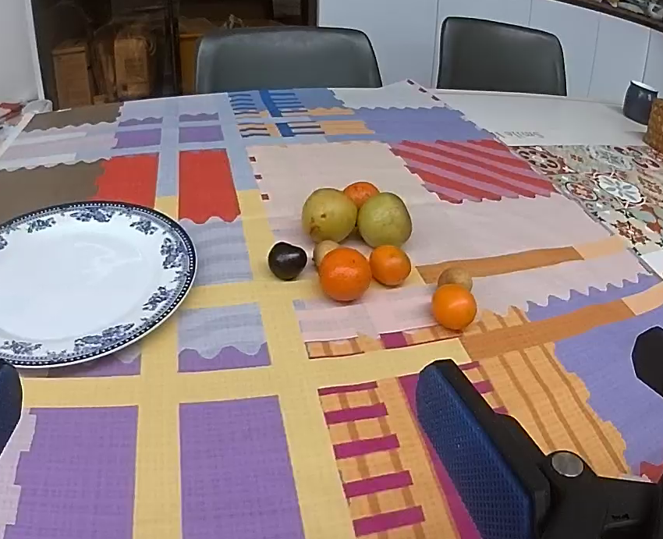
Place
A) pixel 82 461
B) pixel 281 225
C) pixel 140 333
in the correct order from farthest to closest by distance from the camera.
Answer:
pixel 281 225
pixel 140 333
pixel 82 461

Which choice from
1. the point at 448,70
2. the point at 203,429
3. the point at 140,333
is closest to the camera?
the point at 203,429

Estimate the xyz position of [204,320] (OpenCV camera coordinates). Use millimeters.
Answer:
(-90, 38, 336)

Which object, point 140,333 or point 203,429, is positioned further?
point 140,333

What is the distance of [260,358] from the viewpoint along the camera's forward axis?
315 mm

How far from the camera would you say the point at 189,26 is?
1.296 metres

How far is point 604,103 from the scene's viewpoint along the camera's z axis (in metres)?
1.048

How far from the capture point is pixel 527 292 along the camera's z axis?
0.400 m

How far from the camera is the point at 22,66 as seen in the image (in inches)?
53.12

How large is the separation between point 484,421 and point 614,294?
401 mm

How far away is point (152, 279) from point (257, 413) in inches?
5.76

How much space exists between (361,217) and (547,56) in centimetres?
99.4

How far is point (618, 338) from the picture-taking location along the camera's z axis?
14.10 inches

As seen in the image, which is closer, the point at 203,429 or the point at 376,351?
the point at 203,429

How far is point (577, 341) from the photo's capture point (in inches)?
13.90

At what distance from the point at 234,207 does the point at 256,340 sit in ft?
0.608

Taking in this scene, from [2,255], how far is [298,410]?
0.972 ft

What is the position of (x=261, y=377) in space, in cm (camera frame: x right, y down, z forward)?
(-4.3, 7.0, 30.1)

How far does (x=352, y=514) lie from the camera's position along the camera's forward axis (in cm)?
23.2

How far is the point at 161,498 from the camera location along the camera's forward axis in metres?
0.223

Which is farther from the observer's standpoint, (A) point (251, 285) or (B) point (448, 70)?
(B) point (448, 70)

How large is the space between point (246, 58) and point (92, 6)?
29.81 inches

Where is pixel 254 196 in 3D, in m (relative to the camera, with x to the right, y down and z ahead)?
(-0.079, -0.075, 0.489)
